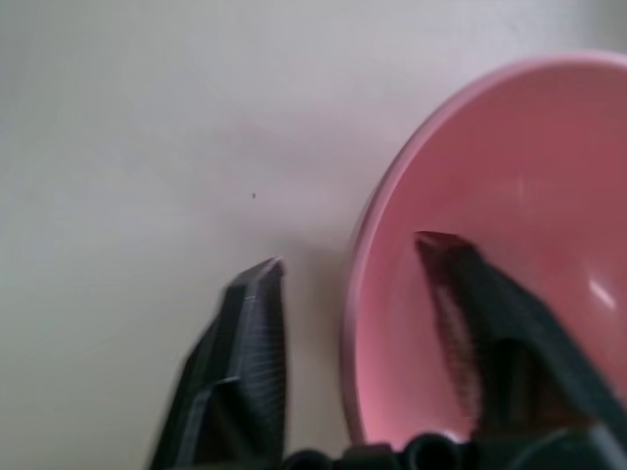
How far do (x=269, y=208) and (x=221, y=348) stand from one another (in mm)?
70

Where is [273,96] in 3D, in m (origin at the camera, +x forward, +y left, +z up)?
(0.139, 0.014, 0.048)

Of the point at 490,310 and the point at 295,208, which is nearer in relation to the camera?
the point at 490,310

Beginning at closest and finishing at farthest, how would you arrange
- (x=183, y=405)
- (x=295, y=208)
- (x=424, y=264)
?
(x=183, y=405) → (x=424, y=264) → (x=295, y=208)

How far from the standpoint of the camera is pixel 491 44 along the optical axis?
15.2cm

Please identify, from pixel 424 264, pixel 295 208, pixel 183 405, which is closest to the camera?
pixel 183 405

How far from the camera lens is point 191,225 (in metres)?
0.131

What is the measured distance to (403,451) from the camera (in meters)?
0.064

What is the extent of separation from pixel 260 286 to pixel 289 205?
2.21 inches

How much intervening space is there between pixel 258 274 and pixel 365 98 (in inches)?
3.35

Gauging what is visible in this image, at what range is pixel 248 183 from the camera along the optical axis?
0.135 meters

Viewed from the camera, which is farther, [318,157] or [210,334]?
[318,157]

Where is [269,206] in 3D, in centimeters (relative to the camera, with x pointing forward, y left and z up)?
(13.5, 1.5, 0.9)

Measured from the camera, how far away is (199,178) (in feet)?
0.435

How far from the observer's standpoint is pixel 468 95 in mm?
81

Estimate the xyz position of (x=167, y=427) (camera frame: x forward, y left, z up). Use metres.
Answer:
(0.063, 0.023, -0.030)

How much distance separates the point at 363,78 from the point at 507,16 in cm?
6.3

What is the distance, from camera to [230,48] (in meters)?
0.138

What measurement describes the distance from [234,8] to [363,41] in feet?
0.153

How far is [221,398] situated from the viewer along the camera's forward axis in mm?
66

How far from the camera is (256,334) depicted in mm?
76

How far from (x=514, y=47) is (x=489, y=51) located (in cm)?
1.0
